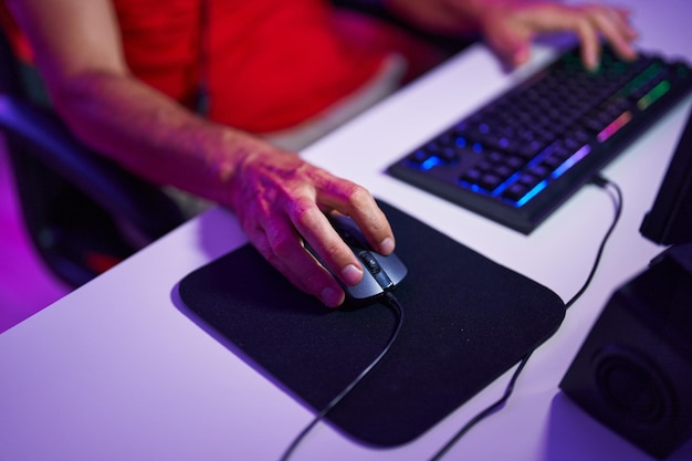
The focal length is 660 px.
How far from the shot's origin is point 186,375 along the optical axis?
1.80 feet

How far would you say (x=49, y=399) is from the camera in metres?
0.54

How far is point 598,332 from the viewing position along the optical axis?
50cm

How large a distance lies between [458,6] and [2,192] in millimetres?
1249

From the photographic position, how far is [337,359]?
54cm

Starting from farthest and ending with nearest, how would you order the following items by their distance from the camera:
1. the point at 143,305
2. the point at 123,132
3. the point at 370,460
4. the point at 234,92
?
1. the point at 234,92
2. the point at 123,132
3. the point at 143,305
4. the point at 370,460

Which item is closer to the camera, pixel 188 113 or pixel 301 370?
pixel 301 370

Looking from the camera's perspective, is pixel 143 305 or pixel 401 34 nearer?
pixel 143 305

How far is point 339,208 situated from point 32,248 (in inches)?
21.3

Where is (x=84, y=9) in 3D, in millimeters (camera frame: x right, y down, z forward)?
(-335, -283, 847)

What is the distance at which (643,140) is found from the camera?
2.72ft

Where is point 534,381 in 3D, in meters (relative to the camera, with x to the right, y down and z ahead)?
(0.15, 0.12, 0.54)

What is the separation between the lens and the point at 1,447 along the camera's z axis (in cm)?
50

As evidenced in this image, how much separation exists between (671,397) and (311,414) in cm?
26

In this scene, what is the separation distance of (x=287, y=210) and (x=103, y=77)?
362 mm

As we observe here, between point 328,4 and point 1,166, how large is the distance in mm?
1000

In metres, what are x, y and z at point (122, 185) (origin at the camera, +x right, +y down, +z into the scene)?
(-0.27, -0.05, 0.80)

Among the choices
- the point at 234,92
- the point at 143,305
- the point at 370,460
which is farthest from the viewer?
the point at 234,92

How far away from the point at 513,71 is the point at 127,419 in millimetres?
749

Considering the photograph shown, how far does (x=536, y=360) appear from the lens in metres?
0.56

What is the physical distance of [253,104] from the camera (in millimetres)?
1144

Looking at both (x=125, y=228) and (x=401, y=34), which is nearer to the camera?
(x=125, y=228)

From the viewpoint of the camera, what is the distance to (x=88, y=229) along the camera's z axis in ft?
3.04
